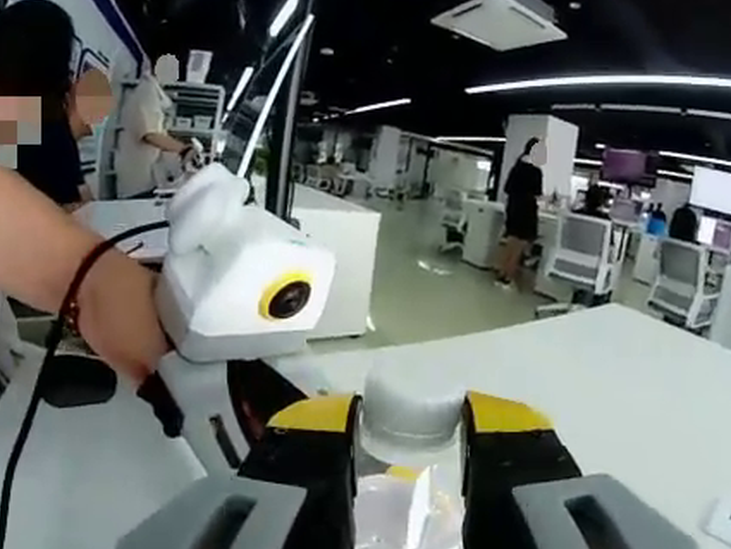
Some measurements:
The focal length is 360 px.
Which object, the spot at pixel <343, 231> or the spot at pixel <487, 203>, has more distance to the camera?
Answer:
The spot at pixel <487, 203>.
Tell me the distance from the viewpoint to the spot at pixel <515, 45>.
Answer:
288 cm.
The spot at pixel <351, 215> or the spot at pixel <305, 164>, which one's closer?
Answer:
The spot at pixel <351, 215>.
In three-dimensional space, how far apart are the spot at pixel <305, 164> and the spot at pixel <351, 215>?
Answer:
342 cm.
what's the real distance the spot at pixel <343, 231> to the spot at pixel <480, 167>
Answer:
373 cm.
